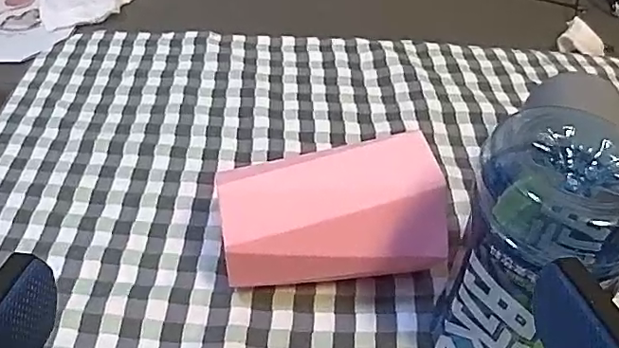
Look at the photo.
The span of the pink block from edge to edge is 5.7 cm.
In real life, the pink block is about 9.4 cm long.
Comparing the blue bottle and the pink block, the more distant object is the pink block.
